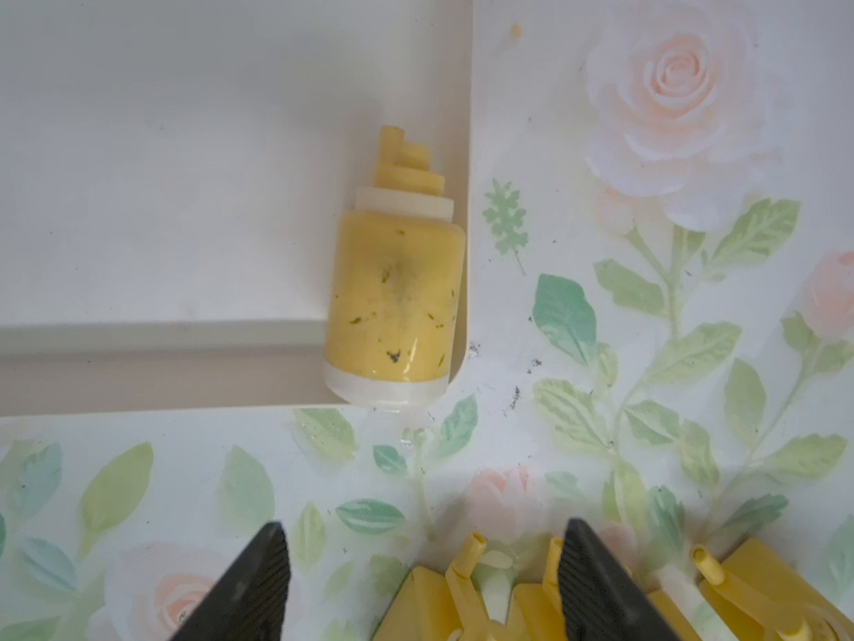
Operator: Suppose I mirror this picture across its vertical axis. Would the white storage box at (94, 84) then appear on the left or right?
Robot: Right.
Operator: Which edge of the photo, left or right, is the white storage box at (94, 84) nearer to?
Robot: Left.
